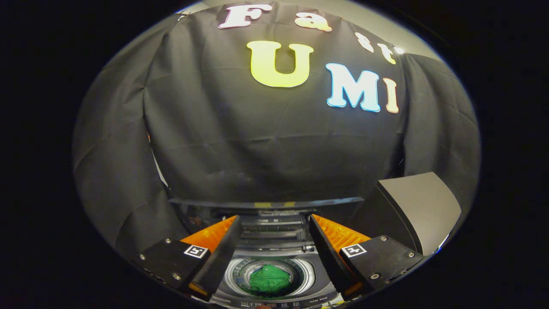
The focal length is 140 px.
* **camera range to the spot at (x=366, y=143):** 31.2 inches
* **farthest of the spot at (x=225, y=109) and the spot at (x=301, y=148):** the spot at (x=301, y=148)
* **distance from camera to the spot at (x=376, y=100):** 25.7 inches
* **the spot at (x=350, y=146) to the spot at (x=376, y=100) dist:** 16.1 inches
